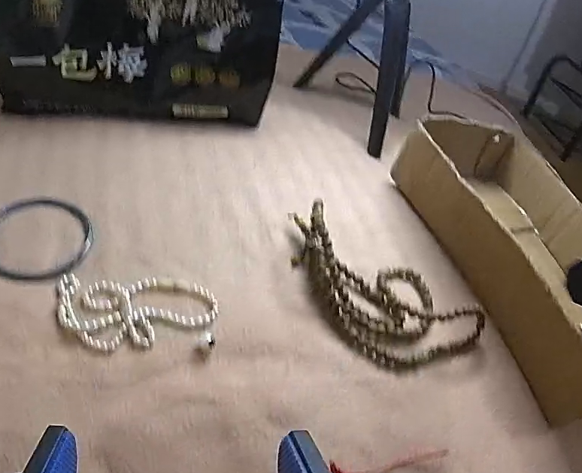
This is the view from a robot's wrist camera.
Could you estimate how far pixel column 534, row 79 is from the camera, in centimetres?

209.7 cm

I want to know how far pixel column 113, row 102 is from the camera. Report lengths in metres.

0.359 m

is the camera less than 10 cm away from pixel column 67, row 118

No

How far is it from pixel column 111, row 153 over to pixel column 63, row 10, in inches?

5.0 in

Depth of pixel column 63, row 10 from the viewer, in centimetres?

30.6 cm

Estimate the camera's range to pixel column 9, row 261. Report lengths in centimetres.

23.3 cm

